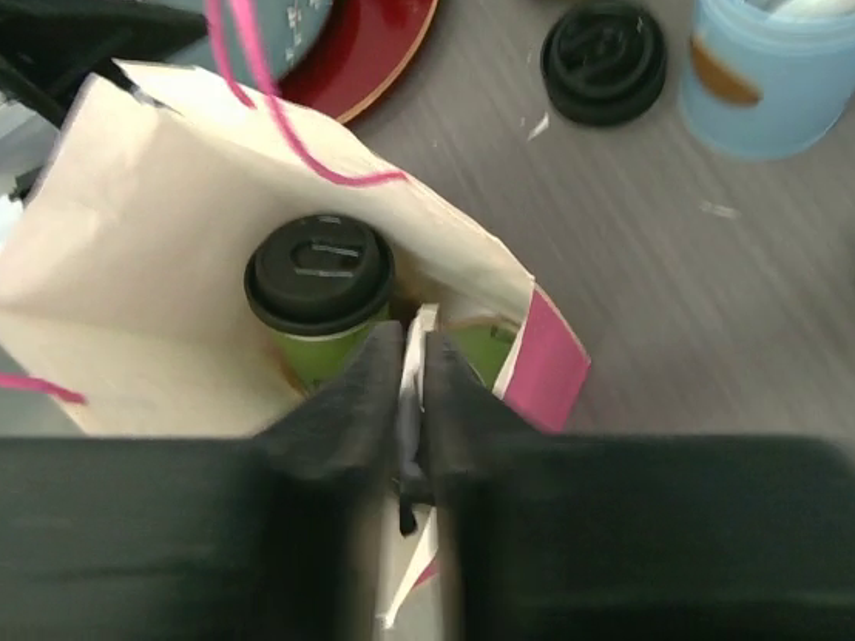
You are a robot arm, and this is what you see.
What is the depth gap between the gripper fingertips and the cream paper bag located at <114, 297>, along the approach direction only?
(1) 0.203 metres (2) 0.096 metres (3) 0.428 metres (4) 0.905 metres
(2)
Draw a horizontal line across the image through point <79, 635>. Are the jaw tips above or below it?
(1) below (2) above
(2)
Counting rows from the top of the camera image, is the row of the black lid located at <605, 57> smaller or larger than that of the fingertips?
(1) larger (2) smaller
(2)
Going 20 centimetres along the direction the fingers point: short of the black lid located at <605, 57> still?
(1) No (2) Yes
(2)
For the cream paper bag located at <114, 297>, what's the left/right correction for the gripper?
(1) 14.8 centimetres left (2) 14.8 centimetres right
(1)
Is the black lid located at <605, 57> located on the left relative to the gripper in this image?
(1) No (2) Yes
(1)
